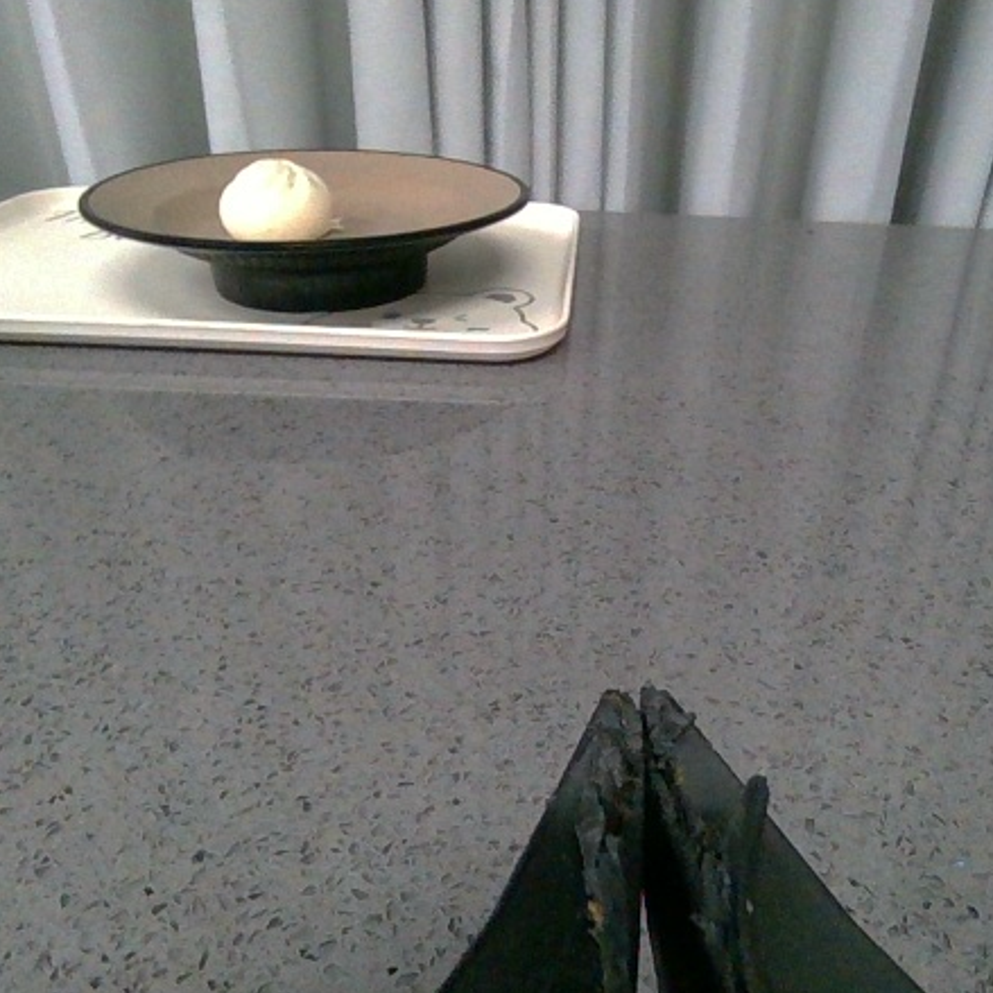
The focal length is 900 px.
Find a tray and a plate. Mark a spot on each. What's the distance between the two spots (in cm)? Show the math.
Tray: pixel (14, 272), depth ≈ 49.9 cm
Plate: pixel (401, 204), depth ≈ 52.7 cm
Difference across the image ≈ 21.8 cm
Depth difference = 52.7 - 49.9 = 2.8 cm
Straight-line distance = sqrt(difference across the image^2 + depth difference^2) = sqrt(21.8^2 + 2.8^2) = 22.0 cm
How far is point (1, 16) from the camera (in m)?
0.664
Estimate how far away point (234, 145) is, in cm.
65.4
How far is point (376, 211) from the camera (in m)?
0.527
